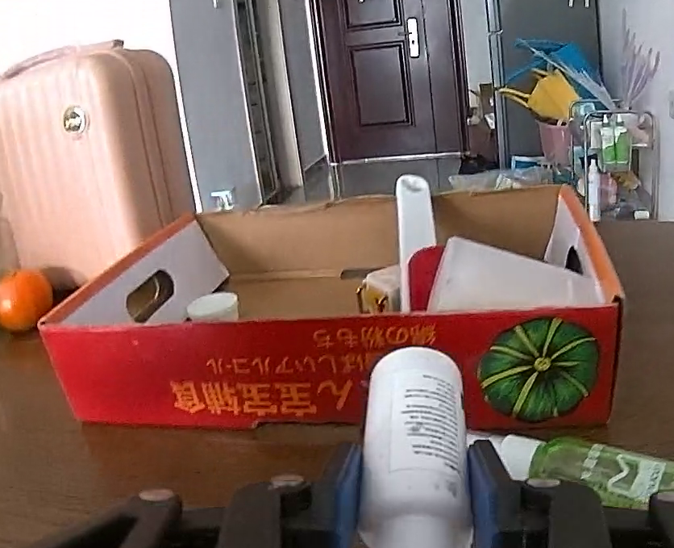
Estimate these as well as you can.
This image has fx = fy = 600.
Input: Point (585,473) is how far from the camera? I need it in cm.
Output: 21.1 centimetres
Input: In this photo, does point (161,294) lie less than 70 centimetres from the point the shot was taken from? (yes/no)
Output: yes
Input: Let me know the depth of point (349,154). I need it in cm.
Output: 495.1 centimetres
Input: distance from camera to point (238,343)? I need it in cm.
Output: 30.2 centimetres
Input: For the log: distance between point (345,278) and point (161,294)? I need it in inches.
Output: 6.2 inches
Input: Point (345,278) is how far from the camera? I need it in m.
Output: 0.519 metres
